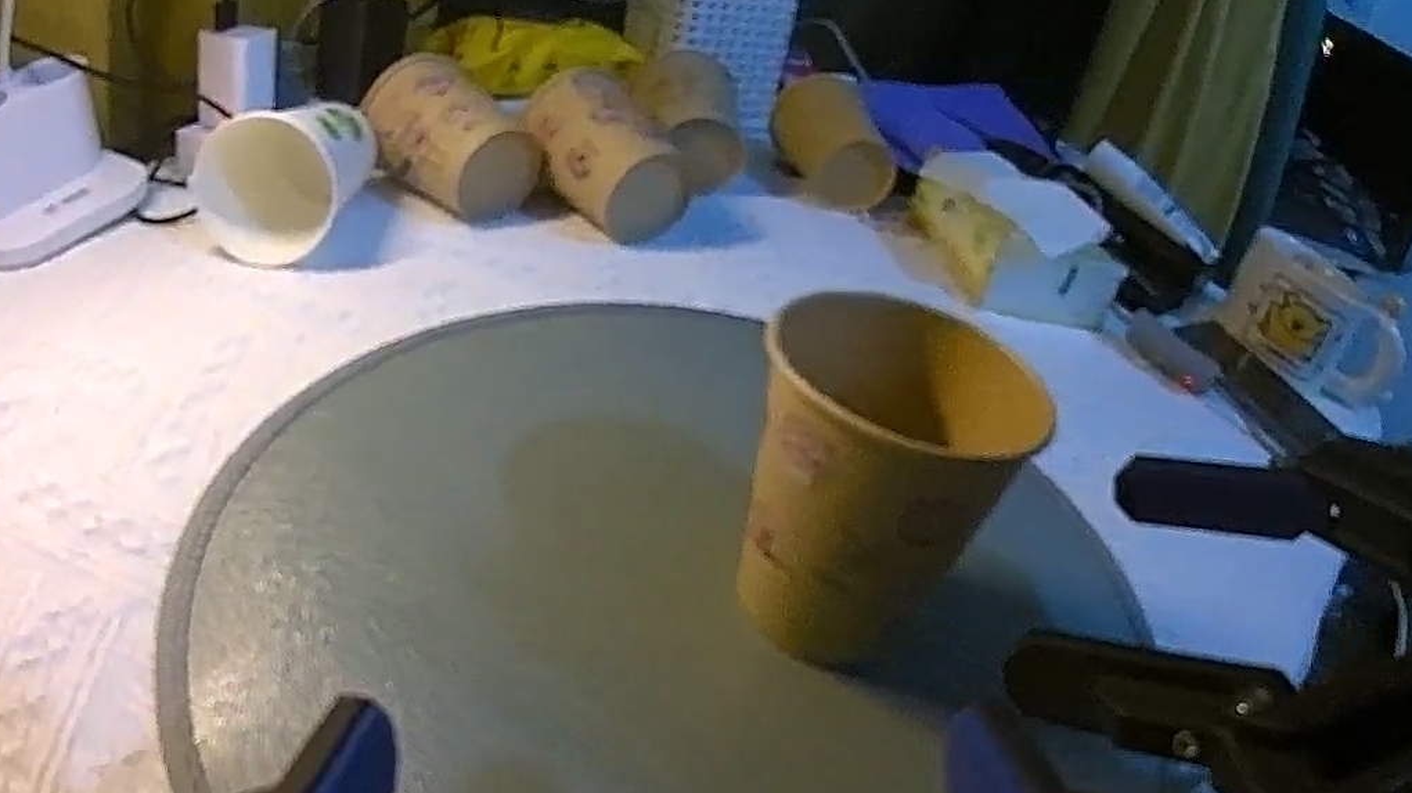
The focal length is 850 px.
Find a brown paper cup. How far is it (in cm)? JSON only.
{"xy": [865, 539], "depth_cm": 19.5}
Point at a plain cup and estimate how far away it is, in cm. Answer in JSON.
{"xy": [273, 176], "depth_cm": 33.4}
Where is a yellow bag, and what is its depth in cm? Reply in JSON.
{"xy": [512, 57], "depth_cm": 47.7}
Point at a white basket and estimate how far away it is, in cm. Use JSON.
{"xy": [735, 20], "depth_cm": 52.0}
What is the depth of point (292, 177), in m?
0.335
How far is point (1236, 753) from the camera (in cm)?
14.7
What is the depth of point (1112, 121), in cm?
99.5
